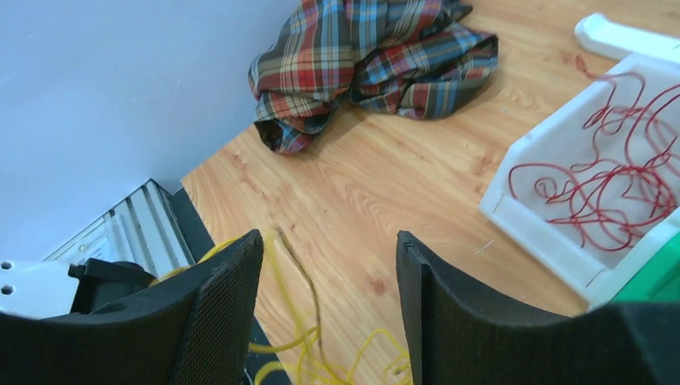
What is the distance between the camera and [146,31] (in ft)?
1.571

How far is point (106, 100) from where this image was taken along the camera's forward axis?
49.7 centimetres

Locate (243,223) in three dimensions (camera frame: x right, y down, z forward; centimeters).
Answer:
(-11.9, 3.9, 46.6)

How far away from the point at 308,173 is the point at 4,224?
42.6cm

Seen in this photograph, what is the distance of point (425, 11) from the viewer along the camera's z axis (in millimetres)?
424

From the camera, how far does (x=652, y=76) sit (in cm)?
29.6

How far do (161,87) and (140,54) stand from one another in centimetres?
4.9

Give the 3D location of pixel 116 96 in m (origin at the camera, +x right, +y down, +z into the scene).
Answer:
(-0.298, -0.128, 0.501)

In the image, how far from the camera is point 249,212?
0.475 meters

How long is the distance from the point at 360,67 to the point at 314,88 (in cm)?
7.0

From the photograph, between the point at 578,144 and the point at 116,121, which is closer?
the point at 578,144

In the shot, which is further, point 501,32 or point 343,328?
point 501,32

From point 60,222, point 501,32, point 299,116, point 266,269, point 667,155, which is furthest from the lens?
point 60,222

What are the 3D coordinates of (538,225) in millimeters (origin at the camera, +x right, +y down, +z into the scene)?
(157, 26, 291)

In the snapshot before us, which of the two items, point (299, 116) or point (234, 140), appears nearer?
point (299, 116)

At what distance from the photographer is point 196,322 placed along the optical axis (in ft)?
0.267

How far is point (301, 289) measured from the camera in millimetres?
384

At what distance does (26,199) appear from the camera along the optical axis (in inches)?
20.13

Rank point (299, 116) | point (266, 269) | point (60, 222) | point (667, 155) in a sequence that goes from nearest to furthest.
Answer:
point (667, 155) → point (266, 269) → point (299, 116) → point (60, 222)

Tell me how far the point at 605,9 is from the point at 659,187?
0.288m

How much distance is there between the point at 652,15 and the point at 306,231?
1.561 feet

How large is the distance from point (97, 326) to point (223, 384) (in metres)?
0.060

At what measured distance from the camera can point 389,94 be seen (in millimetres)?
465
